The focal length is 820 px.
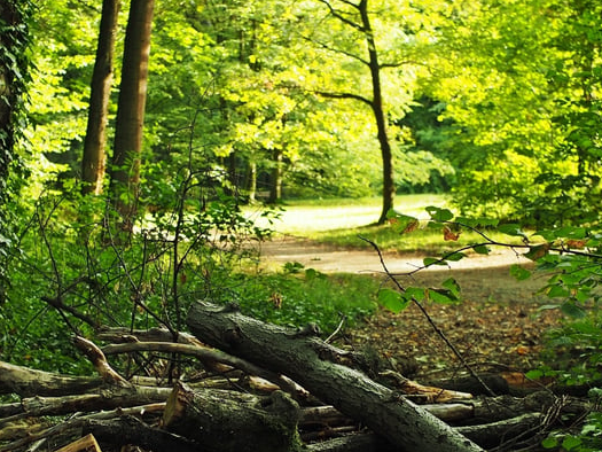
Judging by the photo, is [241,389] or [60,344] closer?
[241,389]

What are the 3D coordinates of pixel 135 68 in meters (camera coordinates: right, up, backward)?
(-2.72, 2.60, -13.43)

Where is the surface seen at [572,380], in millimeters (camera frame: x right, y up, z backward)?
(1447, -821, -4461)

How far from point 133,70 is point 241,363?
31.7 feet

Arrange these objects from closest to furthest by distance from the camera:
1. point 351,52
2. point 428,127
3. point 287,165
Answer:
1. point 351,52
2. point 287,165
3. point 428,127

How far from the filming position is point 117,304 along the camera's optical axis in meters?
8.26

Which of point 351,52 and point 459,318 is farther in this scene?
point 351,52

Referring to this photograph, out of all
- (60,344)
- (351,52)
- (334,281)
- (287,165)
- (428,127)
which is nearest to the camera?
(60,344)

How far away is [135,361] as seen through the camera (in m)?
5.85

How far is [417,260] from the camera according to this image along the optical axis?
1895cm

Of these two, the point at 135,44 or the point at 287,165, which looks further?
the point at 287,165

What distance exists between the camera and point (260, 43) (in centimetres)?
2749

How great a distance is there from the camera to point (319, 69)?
25563 mm

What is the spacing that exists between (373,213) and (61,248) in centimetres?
2171

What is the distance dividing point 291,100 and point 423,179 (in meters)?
10.2

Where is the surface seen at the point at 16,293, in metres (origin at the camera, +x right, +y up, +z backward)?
(-2.99, -0.71, -8.58)

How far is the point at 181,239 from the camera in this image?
858 centimetres

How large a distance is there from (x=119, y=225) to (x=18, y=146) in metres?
2.26

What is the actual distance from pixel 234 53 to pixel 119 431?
27763 millimetres

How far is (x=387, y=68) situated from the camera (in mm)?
25369

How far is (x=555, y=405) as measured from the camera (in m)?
5.02

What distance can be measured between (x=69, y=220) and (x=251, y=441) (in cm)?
800

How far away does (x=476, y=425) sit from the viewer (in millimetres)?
5054
